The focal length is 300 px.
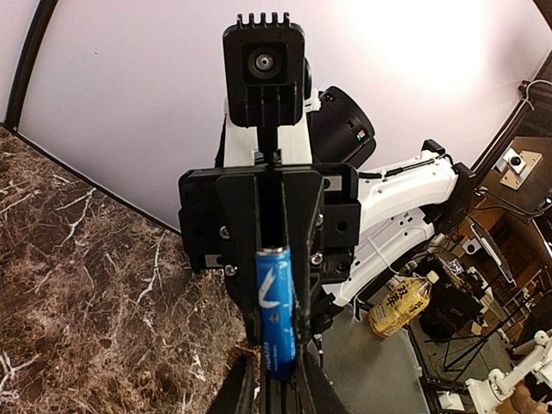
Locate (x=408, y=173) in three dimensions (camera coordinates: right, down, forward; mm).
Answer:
(168, -42, 329)

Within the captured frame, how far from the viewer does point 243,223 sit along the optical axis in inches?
4.62

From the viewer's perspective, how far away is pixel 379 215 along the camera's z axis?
0.307 m

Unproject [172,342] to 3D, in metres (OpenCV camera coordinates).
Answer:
(-0.142, 0.197, 0.388)

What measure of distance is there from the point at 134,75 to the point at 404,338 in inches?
38.71

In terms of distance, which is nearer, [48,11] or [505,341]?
[48,11]

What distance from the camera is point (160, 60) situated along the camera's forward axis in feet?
1.629

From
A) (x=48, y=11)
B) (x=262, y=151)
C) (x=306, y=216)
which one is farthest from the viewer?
(x=48, y=11)

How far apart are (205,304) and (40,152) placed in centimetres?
47.8

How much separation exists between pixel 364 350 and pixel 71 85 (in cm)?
90.3

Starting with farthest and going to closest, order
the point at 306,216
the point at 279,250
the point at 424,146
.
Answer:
1. the point at 424,146
2. the point at 306,216
3. the point at 279,250

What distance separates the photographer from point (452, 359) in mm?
2371

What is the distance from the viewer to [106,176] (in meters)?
0.596

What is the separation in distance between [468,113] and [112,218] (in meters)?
0.768

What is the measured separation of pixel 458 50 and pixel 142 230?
2.426 ft

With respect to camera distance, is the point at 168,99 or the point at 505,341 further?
the point at 505,341

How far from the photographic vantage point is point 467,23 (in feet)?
1.428

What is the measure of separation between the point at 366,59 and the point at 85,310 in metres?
0.627

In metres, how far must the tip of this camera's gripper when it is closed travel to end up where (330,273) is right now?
0.086

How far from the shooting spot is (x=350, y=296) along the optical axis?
0.434 meters

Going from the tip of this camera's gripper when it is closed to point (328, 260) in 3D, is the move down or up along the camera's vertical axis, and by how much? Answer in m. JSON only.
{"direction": "up", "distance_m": 0.024}

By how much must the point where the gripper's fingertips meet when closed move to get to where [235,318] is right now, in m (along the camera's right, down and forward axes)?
(-0.062, 0.142, 0.408)

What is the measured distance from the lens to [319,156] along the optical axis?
8.95 inches

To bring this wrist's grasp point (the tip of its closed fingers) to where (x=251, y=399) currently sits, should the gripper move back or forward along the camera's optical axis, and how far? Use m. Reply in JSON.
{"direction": "back", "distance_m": 0.027}

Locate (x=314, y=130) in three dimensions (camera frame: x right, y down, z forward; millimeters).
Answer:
(35, -60, 222)

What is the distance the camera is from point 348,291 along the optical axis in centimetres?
42.9

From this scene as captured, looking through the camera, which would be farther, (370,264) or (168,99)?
(168,99)
